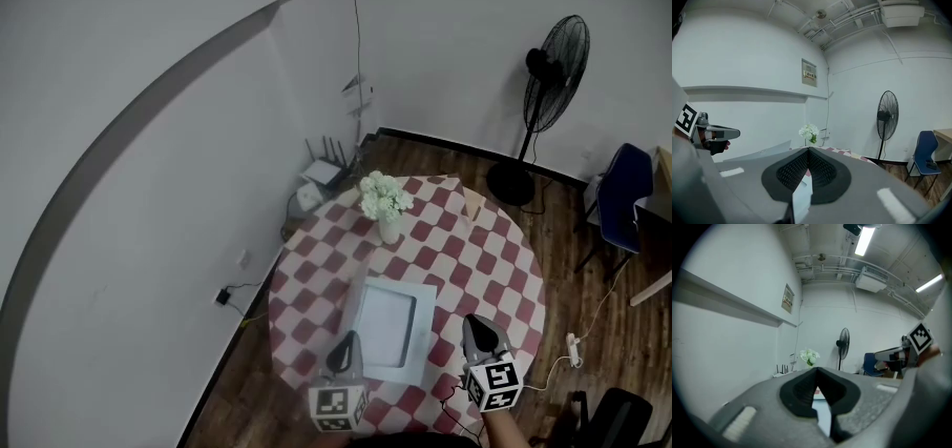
the wall plaque at 809,72 camera range: 1.44 meters.
less depth (point 826,120 vs point 809,131): Point 809,131.
which nearer point 745,71 or point 797,87: Point 745,71.
